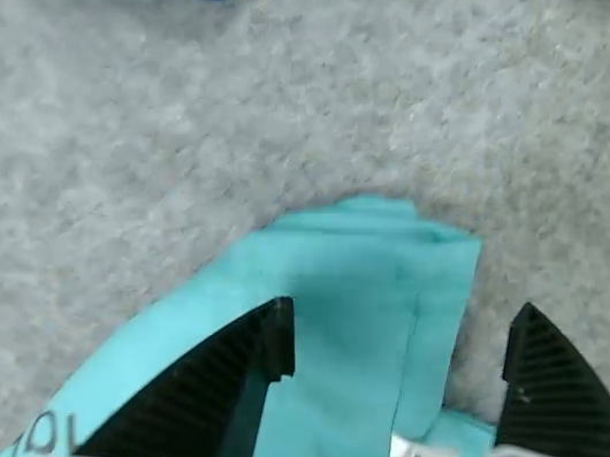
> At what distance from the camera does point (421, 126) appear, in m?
0.138 m
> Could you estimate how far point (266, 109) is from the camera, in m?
0.136 m
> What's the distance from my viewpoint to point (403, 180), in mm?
143 mm
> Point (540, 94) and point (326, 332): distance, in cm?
8.5 cm
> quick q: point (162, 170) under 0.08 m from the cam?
no
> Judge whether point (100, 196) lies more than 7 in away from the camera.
no
